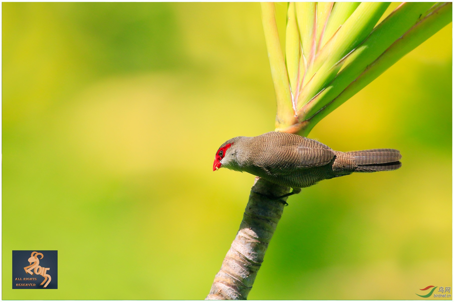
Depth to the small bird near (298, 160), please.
18.4 centimeters

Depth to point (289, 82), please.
18.1 centimeters

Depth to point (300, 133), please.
18.7 centimeters

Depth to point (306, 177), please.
19.0 centimeters

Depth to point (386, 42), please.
16.2 centimeters

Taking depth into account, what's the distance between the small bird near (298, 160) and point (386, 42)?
7.5 centimeters

